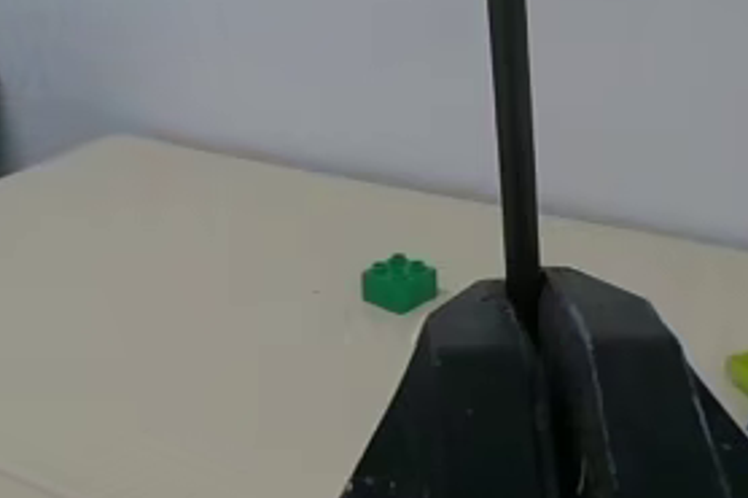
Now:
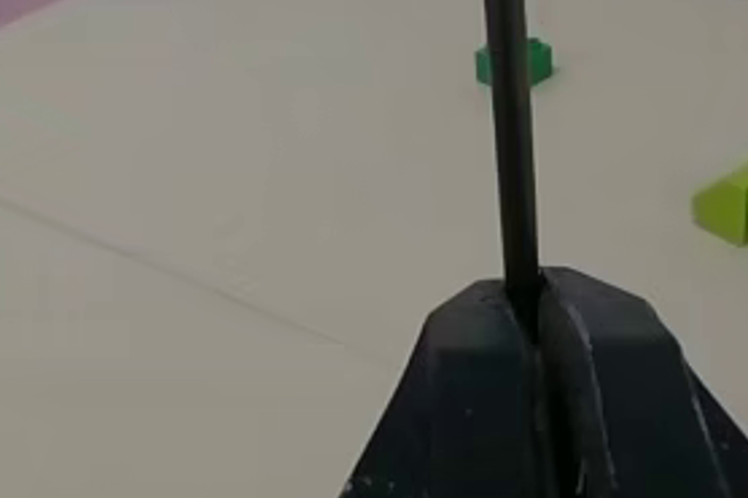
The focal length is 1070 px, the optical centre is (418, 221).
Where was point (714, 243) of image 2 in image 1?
hidden
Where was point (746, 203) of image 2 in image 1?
hidden
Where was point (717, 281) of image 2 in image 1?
out of view
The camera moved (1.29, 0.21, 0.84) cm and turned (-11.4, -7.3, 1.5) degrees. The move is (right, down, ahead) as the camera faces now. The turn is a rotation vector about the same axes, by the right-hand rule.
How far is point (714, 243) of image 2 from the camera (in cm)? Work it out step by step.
Match in image 1: hidden, so can't triangulate
Depth ≈ 45.9 cm
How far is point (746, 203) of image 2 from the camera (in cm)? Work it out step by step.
Match in image 1: hidden, so can't triangulate
Depth ≈ 44.4 cm
